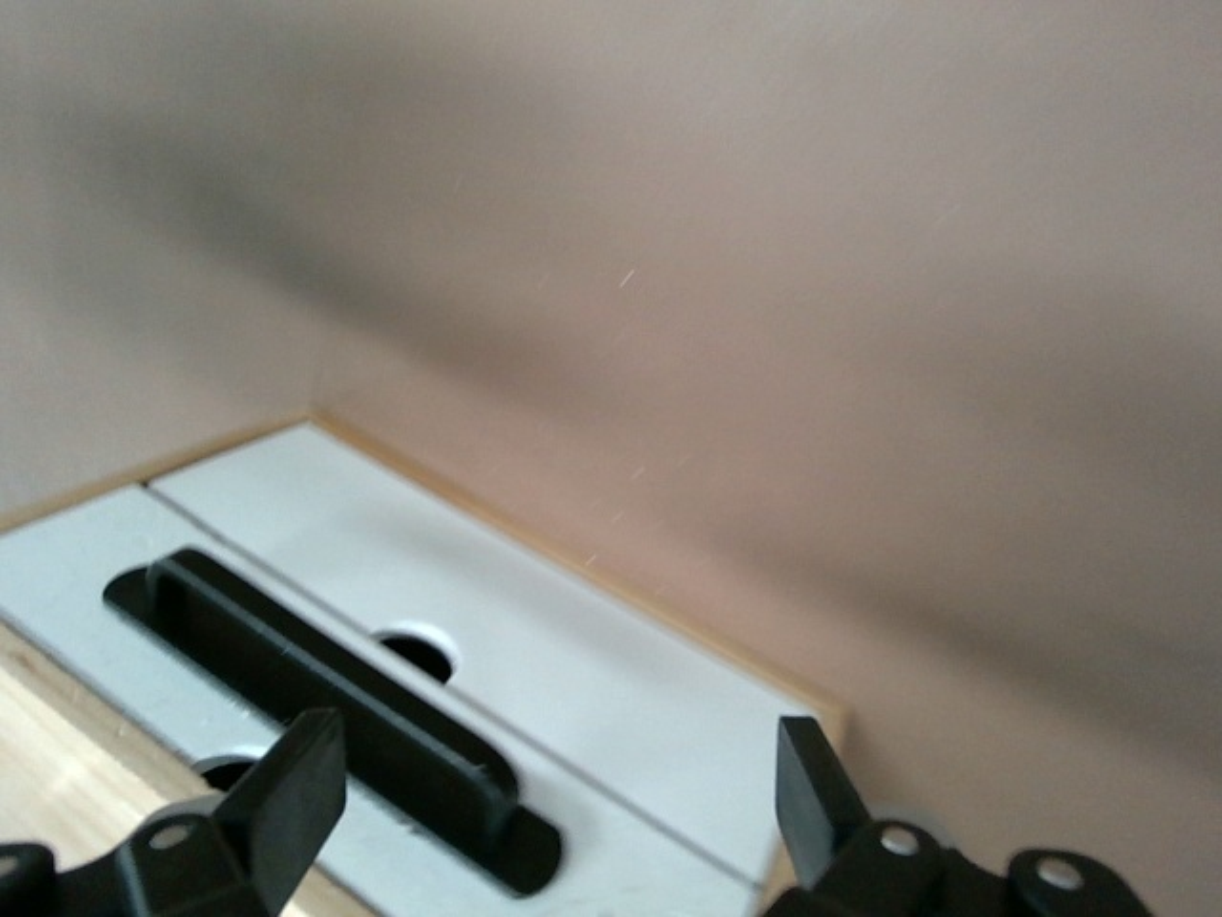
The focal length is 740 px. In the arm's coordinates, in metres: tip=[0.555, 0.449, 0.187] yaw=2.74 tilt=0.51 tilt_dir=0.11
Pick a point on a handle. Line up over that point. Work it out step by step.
Handle: pixel (325, 671)
Where the gripper would land: (772, 463)
Error right in the image ≈ -0.116 m
Error up in the image ≈ -0.042 m
Image right, in the arm's axes = (cos(yaw), sin(yaw)) = (cos(2.74), sin(2.74)) = (-0.920, 0.391)
Image up, in the arm's axes = (-sin(yaw), cos(yaw)) = (-0.391, -0.920)
Move = error right · image right + error up · image up = -0.116 · (-0.920, 0.391) + (-0.042) · (-0.391, -0.920) = (0.123, -0.007) m
Goal = tip + move = (0.555, 0.449) + (0.123, -0.007) = (0.678, 0.442) m
Length of the move = √(0.123² + (-0.007)²) = 0.123 m
Lined up already (within 0.02 m)? 0.123 ≥ 0.02, so no
